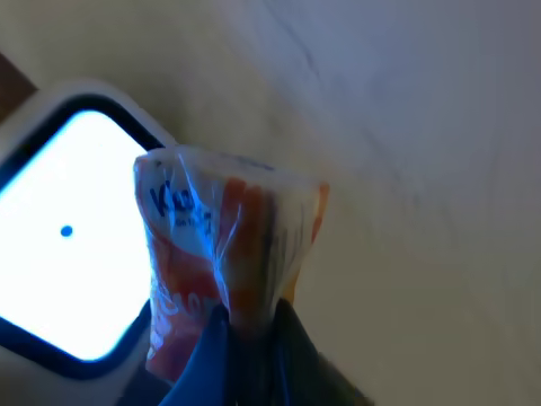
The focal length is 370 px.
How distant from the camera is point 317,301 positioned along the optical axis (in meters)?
0.284

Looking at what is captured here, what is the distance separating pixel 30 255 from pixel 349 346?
0.905ft

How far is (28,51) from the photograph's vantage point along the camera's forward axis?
185 millimetres

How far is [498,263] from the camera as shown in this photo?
0.213 metres

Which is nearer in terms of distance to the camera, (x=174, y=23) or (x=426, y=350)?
(x=174, y=23)

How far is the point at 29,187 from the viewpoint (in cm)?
10.6

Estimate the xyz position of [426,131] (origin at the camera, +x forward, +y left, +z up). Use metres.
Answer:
(0.170, -0.070, 0.032)

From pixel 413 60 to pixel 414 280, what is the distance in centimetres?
14.3

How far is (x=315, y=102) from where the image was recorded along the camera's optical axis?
172mm

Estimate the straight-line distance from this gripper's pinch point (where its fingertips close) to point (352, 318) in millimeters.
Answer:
212

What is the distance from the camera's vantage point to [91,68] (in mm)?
184

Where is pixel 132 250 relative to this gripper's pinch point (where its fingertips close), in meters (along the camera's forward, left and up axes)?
(0.037, 0.044, 0.017)

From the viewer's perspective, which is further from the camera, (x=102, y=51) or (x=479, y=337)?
(x=479, y=337)

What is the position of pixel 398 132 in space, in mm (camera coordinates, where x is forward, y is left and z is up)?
(173, -59, 33)

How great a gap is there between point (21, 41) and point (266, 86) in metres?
0.133

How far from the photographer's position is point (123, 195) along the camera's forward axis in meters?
0.130

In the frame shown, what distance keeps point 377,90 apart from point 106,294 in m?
0.137

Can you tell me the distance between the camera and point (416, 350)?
0.294 meters

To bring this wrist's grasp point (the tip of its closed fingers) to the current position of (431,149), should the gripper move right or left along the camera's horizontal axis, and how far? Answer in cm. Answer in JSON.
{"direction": "right", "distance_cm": 8.2}

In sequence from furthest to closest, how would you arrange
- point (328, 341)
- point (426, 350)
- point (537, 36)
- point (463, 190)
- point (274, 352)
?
point (328, 341)
point (426, 350)
point (463, 190)
point (537, 36)
point (274, 352)

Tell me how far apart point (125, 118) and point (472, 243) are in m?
0.188

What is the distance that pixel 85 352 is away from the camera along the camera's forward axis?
116 mm

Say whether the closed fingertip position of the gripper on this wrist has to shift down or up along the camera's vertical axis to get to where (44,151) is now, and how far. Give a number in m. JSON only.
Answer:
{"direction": "up", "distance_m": 0.051}

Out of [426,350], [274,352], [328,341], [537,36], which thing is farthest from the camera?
[328,341]

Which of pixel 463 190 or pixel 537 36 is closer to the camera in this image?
pixel 537 36

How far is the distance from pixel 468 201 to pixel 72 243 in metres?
0.180

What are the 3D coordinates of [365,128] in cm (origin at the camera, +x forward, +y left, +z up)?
(17.5, -4.4, 3.5)
